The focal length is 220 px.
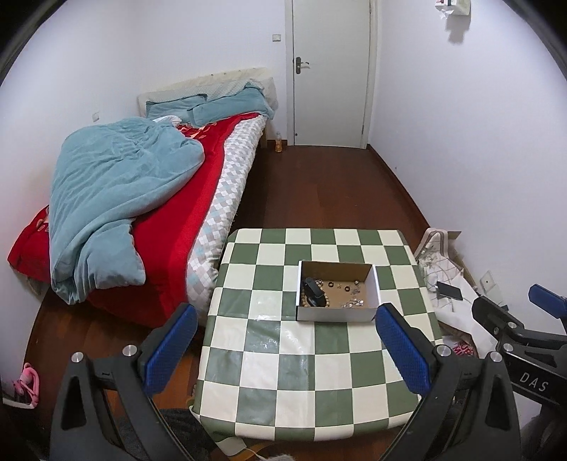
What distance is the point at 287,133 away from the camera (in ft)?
7.15

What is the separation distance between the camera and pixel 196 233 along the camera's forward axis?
61.1cm

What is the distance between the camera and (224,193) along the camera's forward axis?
0.80m

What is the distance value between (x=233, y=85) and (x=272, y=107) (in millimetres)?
479

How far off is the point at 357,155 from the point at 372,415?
231.2cm

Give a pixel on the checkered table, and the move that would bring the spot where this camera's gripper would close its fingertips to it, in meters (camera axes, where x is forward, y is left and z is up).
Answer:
(284, 358), offset (0.264, 0.002, -0.204)

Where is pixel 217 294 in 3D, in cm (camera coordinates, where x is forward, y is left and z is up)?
(50.4, 16.6, -13.1)

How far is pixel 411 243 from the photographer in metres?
1.22

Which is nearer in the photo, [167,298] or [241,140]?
[167,298]

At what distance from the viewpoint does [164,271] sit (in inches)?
20.05

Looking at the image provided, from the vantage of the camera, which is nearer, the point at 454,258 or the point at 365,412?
the point at 365,412

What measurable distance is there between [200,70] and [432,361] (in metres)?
2.54

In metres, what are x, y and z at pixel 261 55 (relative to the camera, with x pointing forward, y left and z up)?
(1.540, 0.232, 1.807)

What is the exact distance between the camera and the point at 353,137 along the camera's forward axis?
2.18 metres

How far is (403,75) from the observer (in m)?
1.16

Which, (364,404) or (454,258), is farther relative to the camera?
(454,258)

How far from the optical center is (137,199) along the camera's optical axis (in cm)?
58.5

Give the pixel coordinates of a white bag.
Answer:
(464,349)

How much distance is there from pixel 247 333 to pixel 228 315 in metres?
0.06
